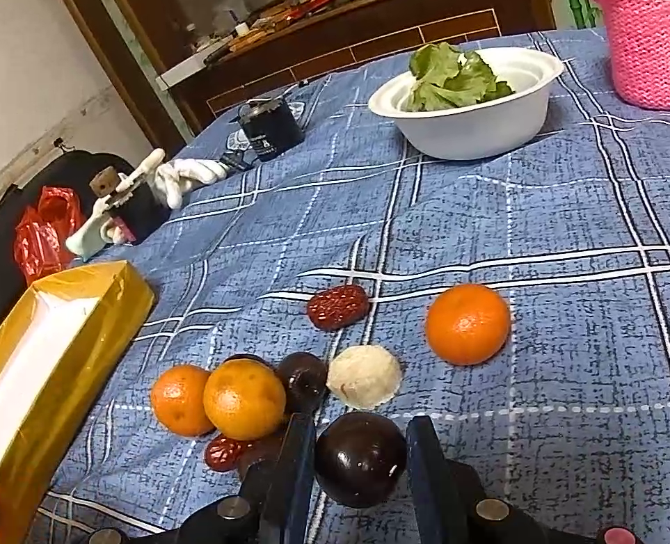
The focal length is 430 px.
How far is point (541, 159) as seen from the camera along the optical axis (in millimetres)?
250

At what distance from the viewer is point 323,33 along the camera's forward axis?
3.521 ft

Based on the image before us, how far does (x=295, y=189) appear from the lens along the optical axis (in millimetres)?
360

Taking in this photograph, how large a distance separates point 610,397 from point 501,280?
82 mm

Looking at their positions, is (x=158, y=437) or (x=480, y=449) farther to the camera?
(x=158, y=437)

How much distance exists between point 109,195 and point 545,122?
0.46 m

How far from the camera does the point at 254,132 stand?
44.6 centimetres

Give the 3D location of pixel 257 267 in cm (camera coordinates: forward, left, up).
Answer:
(28.8, 5.3, 0.3)

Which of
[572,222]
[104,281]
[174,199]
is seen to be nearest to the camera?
[572,222]

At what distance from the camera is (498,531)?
0.218 feet

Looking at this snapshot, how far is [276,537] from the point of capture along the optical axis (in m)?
0.07

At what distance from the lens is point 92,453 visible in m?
0.22

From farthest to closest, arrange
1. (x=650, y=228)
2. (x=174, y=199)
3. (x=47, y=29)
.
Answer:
1. (x=47, y=29)
2. (x=174, y=199)
3. (x=650, y=228)

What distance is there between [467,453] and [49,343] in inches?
16.49

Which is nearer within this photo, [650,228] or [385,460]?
[385,460]

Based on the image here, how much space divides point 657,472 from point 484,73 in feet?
0.92

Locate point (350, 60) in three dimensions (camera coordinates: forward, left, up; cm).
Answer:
(110.3, -3.7, 59.9)

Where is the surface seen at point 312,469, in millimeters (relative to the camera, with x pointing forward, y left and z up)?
(100, 6, -50)

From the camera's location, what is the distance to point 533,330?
167 mm

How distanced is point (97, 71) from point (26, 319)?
1.69 m

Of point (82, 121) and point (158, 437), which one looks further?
point (82, 121)

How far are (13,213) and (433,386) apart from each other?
4.935 feet

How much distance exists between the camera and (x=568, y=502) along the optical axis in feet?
0.36
